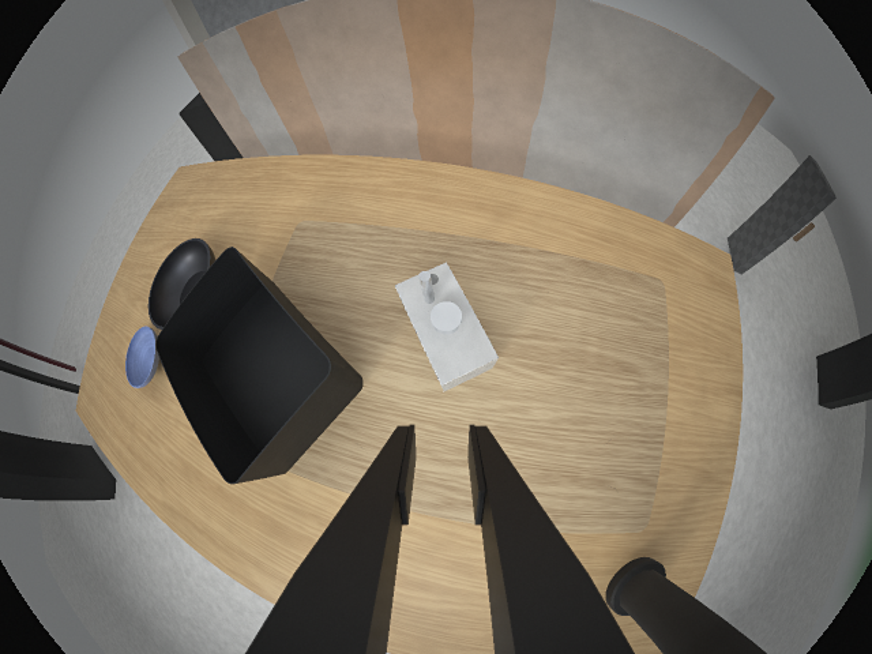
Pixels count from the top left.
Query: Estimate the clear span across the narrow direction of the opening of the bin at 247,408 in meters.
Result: 0.177m
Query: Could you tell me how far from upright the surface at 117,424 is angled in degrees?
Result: 90 degrees
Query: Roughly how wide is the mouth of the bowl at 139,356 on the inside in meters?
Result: 0.112m
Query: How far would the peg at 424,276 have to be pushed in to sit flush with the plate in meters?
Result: 0.054m
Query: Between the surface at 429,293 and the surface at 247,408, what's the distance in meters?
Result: 0.302m
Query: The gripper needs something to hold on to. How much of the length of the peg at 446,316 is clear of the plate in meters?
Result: 0.011m
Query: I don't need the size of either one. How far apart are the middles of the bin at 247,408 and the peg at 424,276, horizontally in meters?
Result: 0.239m
